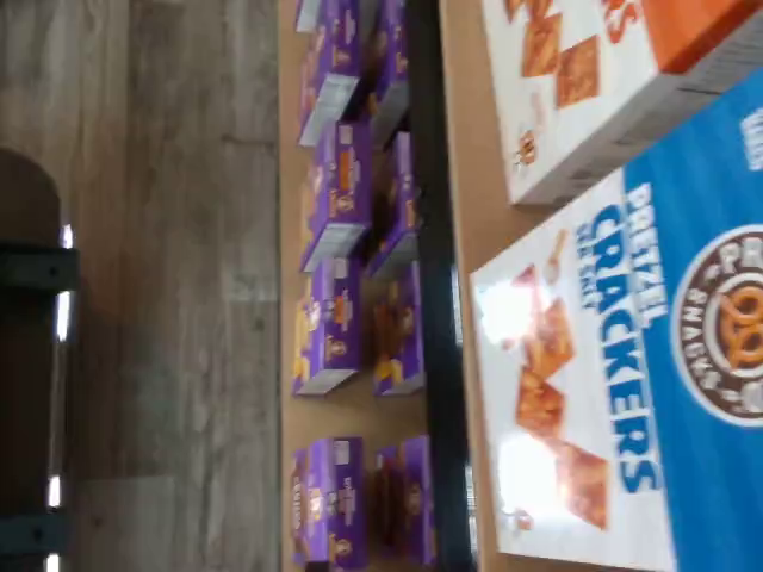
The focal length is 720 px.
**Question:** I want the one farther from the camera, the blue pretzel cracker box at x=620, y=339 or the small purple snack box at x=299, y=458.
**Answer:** Probably the small purple snack box.

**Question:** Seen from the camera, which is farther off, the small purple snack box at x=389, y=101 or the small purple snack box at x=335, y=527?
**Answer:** That's the small purple snack box at x=389, y=101.

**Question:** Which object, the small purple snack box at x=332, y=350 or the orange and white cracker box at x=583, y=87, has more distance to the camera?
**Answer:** The more distant is the small purple snack box.

